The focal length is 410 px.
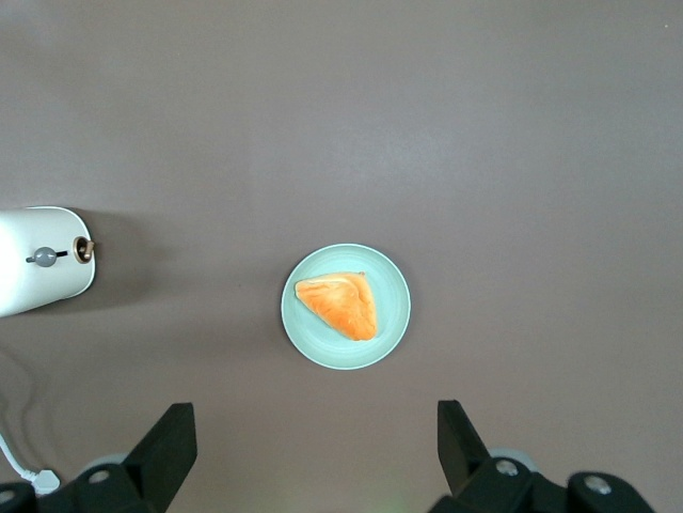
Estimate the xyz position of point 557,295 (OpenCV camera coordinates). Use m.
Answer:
(0.349, 0.063, 0.674)

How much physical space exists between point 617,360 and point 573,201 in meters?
0.285

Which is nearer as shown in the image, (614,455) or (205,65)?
(205,65)

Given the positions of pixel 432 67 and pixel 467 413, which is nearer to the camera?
pixel 432 67

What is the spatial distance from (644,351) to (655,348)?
21 millimetres

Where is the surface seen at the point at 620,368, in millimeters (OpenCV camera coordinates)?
(469, 189, 696)

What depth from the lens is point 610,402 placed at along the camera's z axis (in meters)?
0.703

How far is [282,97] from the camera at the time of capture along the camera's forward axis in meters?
0.613

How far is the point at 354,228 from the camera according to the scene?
64.2 cm

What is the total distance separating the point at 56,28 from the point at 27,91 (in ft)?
0.327

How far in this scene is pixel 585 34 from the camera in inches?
24.67

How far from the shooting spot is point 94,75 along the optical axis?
59.5 cm

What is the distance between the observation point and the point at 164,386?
2.149ft

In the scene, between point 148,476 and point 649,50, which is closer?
point 148,476

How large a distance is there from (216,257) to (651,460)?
827mm

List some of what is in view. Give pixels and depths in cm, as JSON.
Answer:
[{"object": "green plate", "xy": [395, 290], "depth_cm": 64.9}, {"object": "pastry", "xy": [338, 306], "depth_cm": 61.4}]

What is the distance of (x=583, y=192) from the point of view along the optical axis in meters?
0.656

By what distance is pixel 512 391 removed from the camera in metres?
0.690
